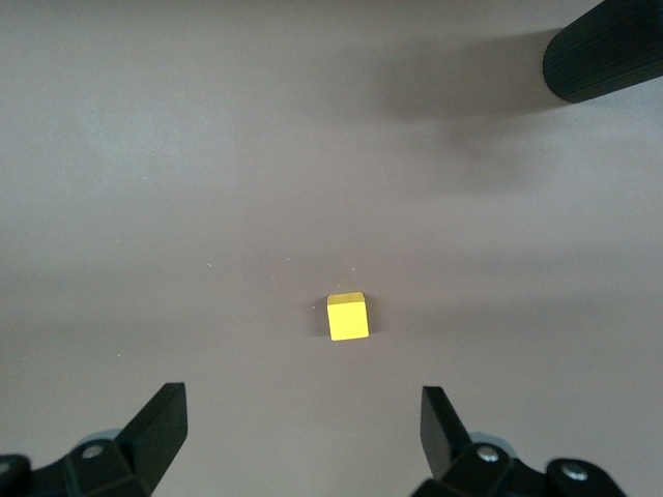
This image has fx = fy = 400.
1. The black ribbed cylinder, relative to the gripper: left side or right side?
right
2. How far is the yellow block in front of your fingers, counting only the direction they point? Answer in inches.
14 in
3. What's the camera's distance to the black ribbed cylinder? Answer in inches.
15 in
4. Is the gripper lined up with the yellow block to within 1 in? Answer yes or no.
no
